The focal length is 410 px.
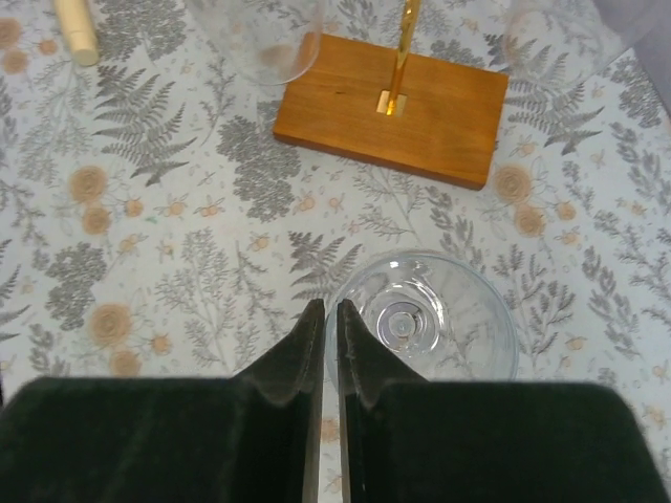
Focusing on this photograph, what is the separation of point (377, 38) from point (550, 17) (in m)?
0.19

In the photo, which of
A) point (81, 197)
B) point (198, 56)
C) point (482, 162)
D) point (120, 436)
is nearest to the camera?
point (120, 436)

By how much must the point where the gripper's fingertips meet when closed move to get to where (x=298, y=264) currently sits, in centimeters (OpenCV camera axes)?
(-3.5, -1.1, 24.5)

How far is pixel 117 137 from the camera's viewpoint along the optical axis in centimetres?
42.6

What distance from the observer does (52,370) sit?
1.248 ft

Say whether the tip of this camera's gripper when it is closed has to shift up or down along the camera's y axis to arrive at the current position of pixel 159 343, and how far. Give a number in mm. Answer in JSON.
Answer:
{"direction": "down", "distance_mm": 62}

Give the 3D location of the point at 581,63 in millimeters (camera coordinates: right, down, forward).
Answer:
(258, -203, 428)

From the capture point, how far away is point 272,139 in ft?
1.38

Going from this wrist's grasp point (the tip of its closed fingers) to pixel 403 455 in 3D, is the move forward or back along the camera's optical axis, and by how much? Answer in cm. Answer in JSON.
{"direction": "back", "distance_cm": 11.8}

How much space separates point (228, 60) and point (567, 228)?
0.39 m

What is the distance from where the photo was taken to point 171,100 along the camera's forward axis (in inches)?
17.06

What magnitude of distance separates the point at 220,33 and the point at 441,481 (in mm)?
512

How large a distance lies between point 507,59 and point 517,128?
3.18 inches

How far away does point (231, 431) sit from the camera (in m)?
0.03

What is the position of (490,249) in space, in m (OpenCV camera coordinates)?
(0.147, -0.006, 0.392)

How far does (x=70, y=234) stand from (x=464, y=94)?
41.4cm

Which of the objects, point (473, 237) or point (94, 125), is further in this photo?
point (94, 125)

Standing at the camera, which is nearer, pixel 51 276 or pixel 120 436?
pixel 120 436

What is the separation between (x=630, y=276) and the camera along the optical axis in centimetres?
38.4

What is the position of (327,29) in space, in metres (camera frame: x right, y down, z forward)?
(-0.009, -0.246, 0.445)

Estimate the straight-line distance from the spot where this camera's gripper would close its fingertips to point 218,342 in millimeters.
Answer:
263

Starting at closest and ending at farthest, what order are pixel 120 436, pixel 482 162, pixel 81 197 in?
pixel 120 436 < pixel 482 162 < pixel 81 197

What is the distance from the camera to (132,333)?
15.17 inches

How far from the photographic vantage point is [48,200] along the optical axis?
0.41m

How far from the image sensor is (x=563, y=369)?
36.9 centimetres

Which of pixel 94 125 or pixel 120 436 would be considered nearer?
pixel 120 436

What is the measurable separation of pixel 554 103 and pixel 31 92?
21.83 inches
